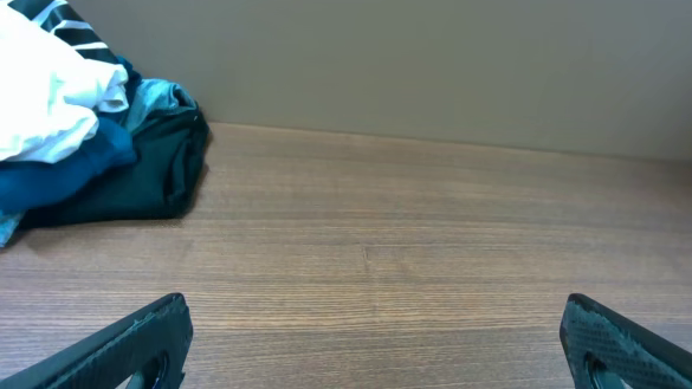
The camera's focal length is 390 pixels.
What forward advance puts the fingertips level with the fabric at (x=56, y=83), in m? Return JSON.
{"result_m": 0.274}
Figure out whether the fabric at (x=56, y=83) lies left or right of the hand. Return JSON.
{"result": "left"}
